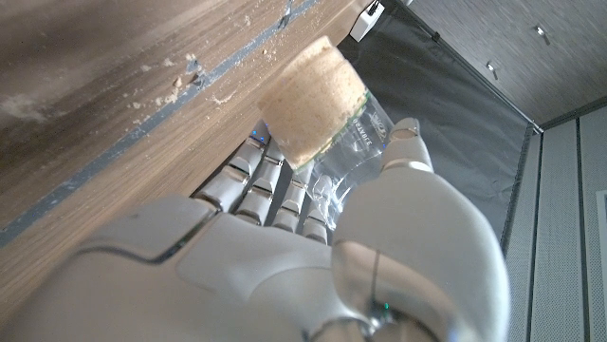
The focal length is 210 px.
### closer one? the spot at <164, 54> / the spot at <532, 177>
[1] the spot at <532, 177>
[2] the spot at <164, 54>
[2] the spot at <164, 54>

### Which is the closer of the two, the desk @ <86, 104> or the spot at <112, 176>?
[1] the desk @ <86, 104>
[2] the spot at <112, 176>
[1] the desk @ <86, 104>

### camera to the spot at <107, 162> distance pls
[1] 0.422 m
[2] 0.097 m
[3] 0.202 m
[3] 0.202 m

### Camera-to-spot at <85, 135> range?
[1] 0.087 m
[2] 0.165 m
[2] 0.165 m

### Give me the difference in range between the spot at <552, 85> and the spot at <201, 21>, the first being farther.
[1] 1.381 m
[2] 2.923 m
[1] 1.381 m

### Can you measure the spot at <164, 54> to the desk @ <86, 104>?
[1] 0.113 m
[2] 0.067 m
[2] 0.067 m

